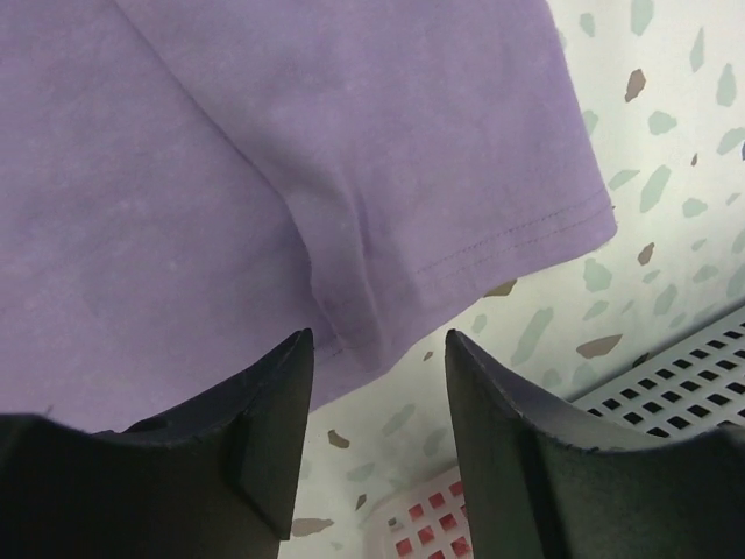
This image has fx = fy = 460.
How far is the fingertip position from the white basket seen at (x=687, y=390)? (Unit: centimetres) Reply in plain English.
The Euclidean distance from the gripper fingertips to the white basket seen at (x=687, y=390) is 15.2 cm.
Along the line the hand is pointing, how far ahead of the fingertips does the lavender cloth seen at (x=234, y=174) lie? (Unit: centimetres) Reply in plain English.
Projected onto the approach axis, the distance from the fingertips to the lavender cloth comes to 3.1 cm.
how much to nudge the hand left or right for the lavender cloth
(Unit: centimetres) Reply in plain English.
Seen from the wrist camera, the lavender cloth is offset from the fingertips by 4.3 cm to the left.
